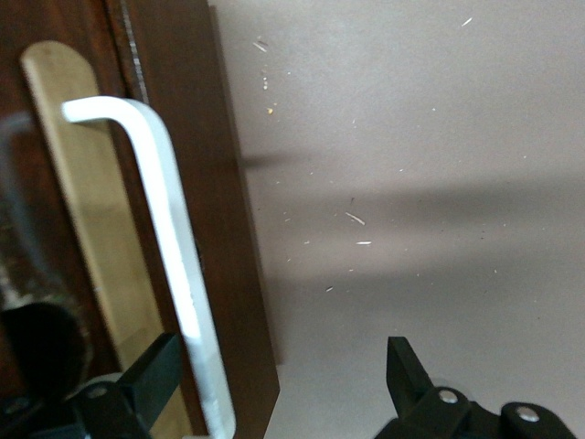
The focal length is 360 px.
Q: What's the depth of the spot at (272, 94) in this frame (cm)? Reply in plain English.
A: It's roughly 26.3cm from the lens.
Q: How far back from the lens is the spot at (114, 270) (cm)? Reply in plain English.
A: I'd estimate 14.0cm.
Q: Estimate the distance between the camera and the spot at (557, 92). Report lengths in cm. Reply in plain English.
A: That's 22.6cm.
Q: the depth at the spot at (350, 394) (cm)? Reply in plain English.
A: Depth: 32.4cm.
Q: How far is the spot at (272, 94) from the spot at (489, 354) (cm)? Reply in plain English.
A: It comes to 26.8cm.
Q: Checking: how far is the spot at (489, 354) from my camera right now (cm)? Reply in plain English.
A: That's 28.6cm.
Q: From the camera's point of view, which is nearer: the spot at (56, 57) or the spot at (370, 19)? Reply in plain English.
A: It looks like the spot at (56, 57) is nearer.
